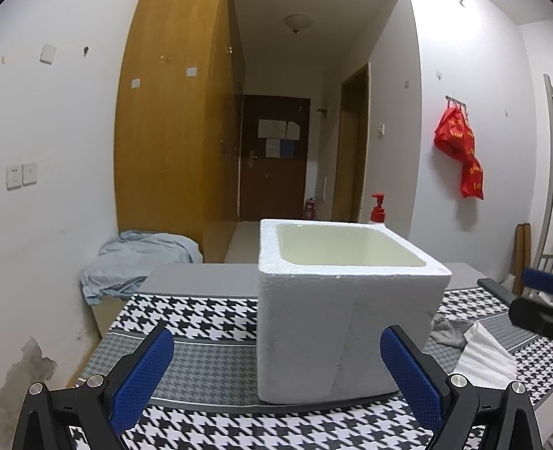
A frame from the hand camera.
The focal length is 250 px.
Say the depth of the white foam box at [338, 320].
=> It's about 0.19 m away.
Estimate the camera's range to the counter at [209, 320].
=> Roughly 0.37 m from the viewpoint.
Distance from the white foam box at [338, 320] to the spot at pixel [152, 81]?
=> approx 1.59 m
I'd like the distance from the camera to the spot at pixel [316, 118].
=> 3.70 m.
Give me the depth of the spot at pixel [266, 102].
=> Roughly 3.61 m from the viewpoint.
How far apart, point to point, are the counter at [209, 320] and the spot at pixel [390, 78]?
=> I'd say 2.03 m.
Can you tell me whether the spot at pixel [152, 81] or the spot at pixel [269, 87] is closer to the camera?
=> The spot at pixel [152, 81] sits closer.
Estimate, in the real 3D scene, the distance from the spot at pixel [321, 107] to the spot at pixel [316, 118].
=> Straight line: 0.20 m.
